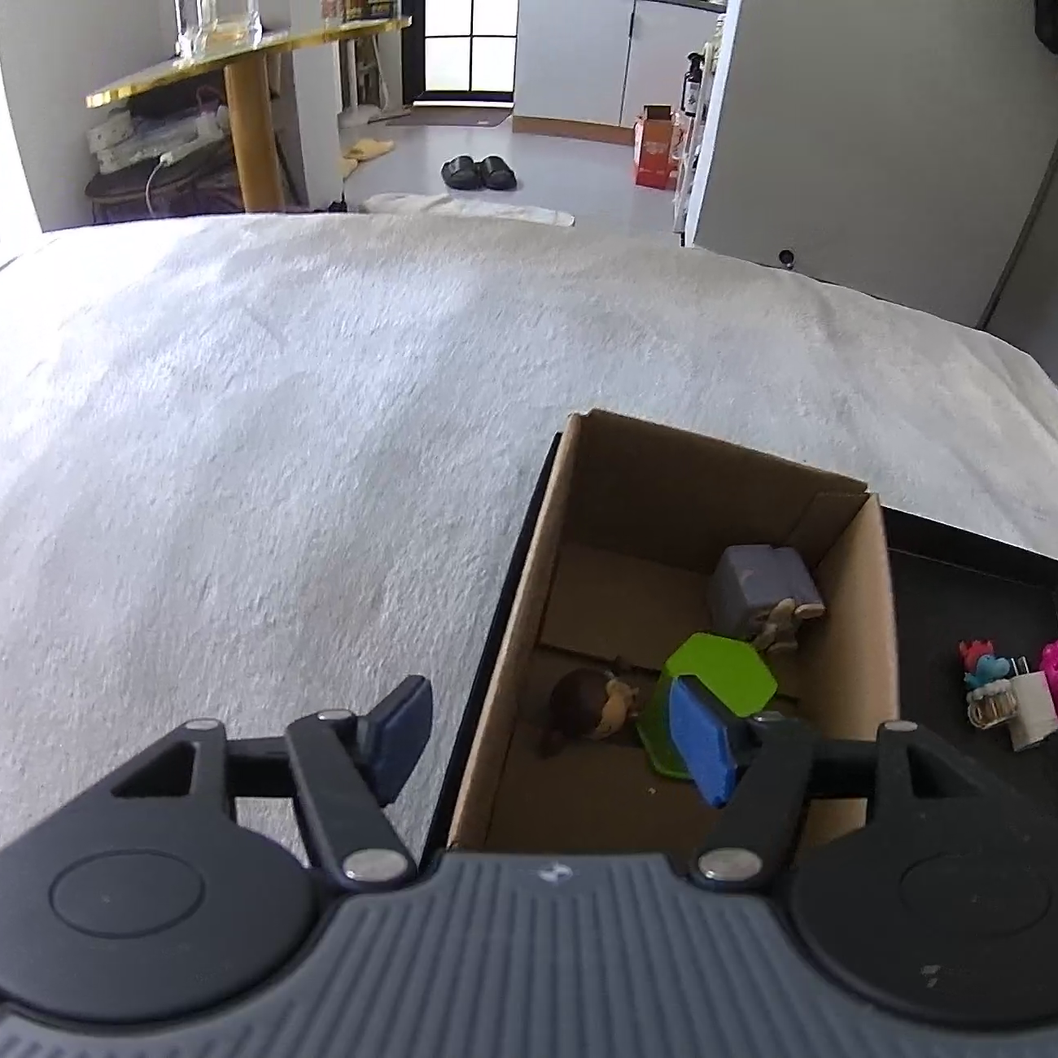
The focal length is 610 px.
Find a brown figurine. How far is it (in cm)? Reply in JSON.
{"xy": [591, 703], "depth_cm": 24.7}
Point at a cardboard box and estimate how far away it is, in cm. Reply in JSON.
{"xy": [644, 504], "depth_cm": 29.6}
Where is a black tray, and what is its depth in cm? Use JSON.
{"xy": [961, 585], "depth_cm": 34.3}
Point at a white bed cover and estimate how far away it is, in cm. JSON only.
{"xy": [229, 468], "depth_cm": 36.7}
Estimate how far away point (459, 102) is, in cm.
243.5
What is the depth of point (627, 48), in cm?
179.5
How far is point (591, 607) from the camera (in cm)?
30.8
